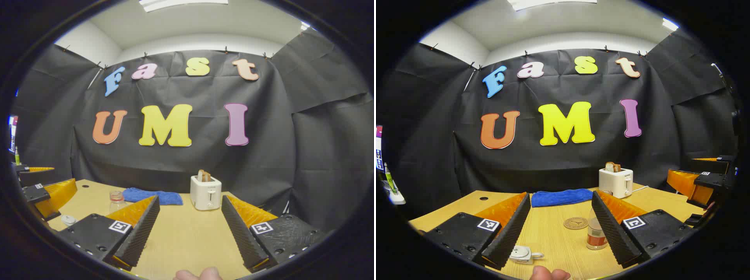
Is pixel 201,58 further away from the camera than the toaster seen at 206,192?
yes
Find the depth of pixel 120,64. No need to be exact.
1109 millimetres
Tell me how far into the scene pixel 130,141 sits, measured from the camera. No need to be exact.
835 millimetres
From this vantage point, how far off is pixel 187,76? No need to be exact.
913 millimetres
